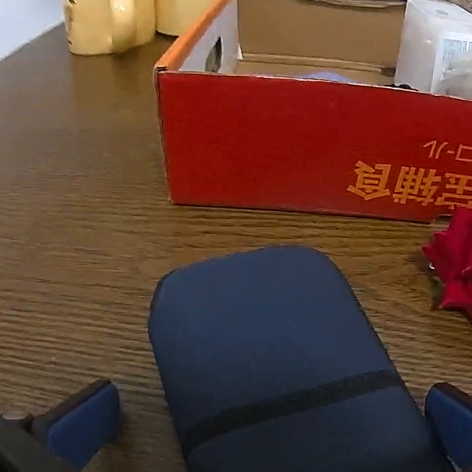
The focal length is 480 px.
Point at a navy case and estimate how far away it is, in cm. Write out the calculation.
Pixel: (271, 355)
Opposite edges: (172, 422), (390, 360)
Size in the image = √((390 - 172)² + (422 - 360)²) = 227 px
Actual size ≈ 6.8 cm
Distance = focal length · actual size / size in the image = 480 · 6.8 / 227 = 14.4 cm
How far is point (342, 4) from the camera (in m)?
0.359
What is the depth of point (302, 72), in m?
0.385
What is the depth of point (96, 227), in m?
0.227
